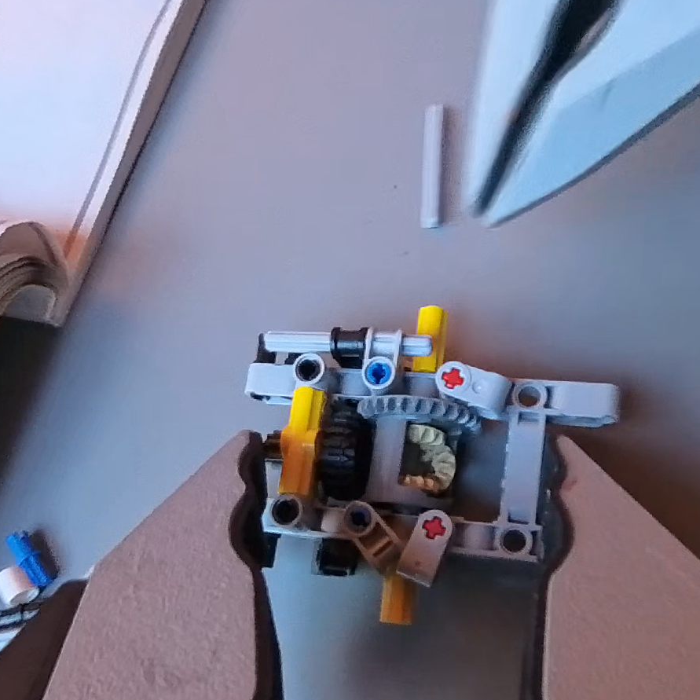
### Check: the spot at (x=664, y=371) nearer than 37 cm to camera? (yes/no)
yes

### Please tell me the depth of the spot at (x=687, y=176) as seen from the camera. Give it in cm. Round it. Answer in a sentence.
The estimated depth of the spot at (x=687, y=176) from the camera is 17 cm.

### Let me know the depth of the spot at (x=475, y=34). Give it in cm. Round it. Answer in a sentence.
The depth of the spot at (x=475, y=34) is 22 cm.

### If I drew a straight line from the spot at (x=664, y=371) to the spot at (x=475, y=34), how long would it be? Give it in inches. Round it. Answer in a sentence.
distance from the spot at (x=664, y=371) to the spot at (x=475, y=34) is roughly 5 in

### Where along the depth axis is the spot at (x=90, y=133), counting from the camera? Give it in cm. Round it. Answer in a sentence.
The distance between the lens and the spot at (x=90, y=133) is 23 cm.

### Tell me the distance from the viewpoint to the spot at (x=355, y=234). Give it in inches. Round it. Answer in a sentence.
The spot at (x=355, y=234) lies at roughly 8 in from the camera.

